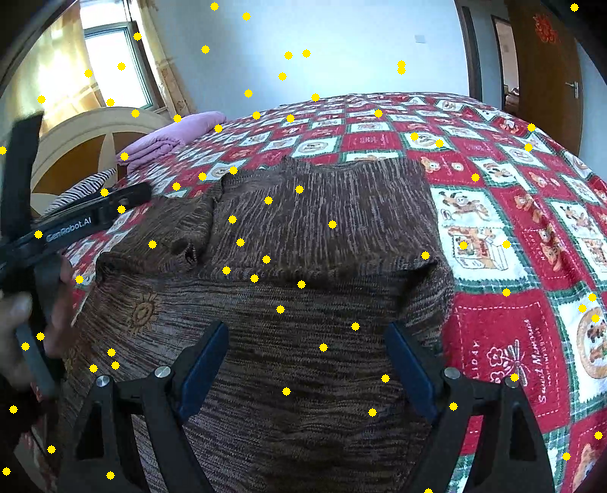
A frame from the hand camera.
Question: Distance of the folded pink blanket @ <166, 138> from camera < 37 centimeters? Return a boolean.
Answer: False

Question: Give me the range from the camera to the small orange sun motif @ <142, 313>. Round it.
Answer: Roughly 18 centimeters

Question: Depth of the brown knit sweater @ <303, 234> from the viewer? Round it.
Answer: Roughly 19 centimeters

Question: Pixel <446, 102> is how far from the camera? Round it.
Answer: Roughly 49 centimeters

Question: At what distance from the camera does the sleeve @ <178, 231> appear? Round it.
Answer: Roughly 27 centimeters

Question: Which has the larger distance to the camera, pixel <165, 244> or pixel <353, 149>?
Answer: Pixel <353, 149>

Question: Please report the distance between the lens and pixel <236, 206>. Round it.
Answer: Roughly 26 centimeters

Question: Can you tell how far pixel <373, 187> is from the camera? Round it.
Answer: Roughly 21 centimeters

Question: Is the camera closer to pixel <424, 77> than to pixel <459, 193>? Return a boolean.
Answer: False

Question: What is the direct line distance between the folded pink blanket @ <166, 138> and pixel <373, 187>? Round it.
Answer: Roughly 106 centimeters

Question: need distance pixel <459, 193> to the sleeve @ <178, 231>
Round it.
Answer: Roughly 34 centimeters

